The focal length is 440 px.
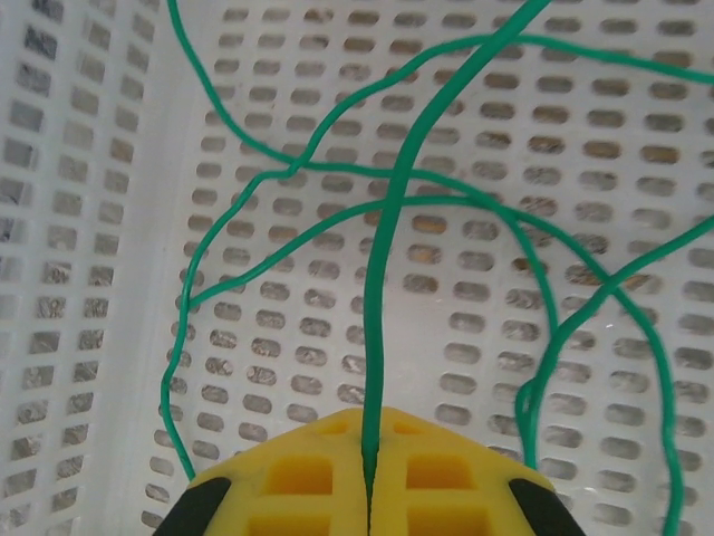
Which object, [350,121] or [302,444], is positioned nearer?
[302,444]

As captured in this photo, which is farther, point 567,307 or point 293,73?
point 293,73

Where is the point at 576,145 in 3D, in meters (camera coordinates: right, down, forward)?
(0.064, -0.037, 0.131)

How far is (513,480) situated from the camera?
62mm

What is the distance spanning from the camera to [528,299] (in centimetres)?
13.0

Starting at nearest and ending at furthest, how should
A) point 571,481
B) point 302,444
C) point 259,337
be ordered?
1. point 302,444
2. point 571,481
3. point 259,337

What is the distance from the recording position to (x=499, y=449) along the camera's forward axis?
0.423 feet

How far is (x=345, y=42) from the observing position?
146 millimetres

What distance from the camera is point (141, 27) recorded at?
0.467ft

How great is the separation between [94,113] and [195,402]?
9.8 cm

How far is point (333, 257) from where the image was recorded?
0.468 feet

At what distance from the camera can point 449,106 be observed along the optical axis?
0.138m

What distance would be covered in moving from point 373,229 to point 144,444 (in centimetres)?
10.9

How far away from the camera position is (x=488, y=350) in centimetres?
13.1

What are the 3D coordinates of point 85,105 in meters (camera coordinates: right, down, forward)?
(-0.084, -0.049, 0.131)

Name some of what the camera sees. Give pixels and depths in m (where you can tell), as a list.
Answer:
- white basket [88, 225]: 0.137 m
- green cable [375, 280]

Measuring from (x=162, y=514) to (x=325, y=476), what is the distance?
0.114 meters

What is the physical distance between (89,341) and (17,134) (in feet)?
0.213
